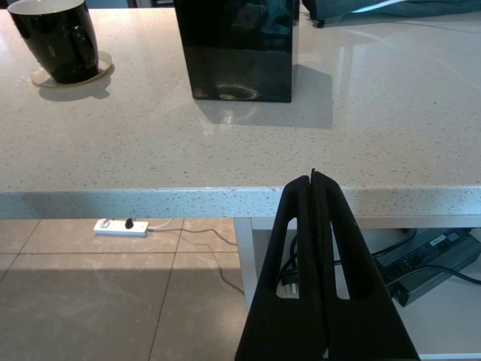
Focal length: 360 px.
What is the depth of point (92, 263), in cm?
116.0
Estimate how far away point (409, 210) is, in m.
0.352
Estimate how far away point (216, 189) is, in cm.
33.8
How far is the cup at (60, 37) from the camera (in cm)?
46.2
